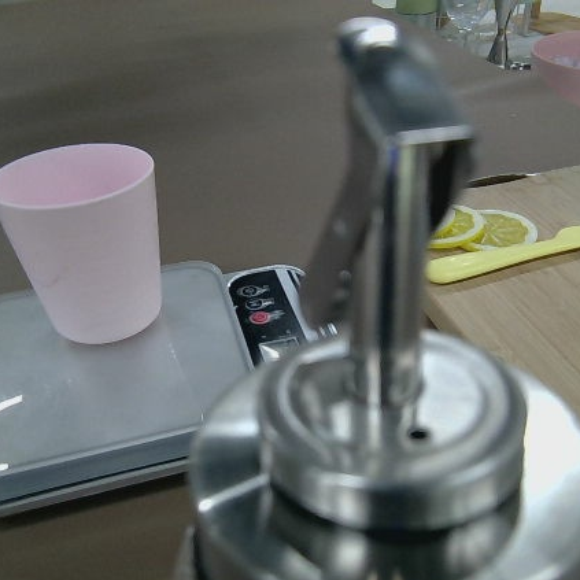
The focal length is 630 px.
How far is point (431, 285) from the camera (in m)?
0.394
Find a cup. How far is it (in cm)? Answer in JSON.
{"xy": [74, 206], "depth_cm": 26.8}
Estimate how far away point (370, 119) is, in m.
0.097
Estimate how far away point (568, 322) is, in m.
0.359
